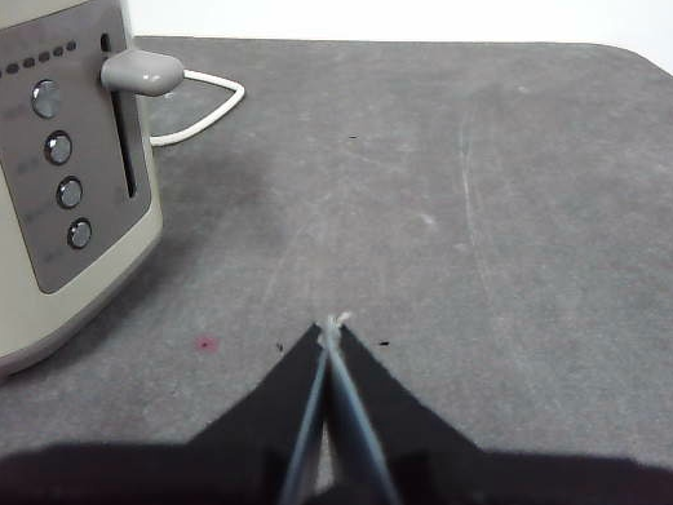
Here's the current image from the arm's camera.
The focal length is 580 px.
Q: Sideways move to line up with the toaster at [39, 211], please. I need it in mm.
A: 119 mm to the left.
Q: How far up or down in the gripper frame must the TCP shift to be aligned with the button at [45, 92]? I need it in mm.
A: You'd move 38 mm up.
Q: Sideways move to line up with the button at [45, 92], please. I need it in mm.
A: 112 mm to the left.
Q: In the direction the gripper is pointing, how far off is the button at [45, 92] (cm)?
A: About 11.3 cm.
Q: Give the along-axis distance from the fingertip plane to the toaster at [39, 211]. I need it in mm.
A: Estimated 105 mm.
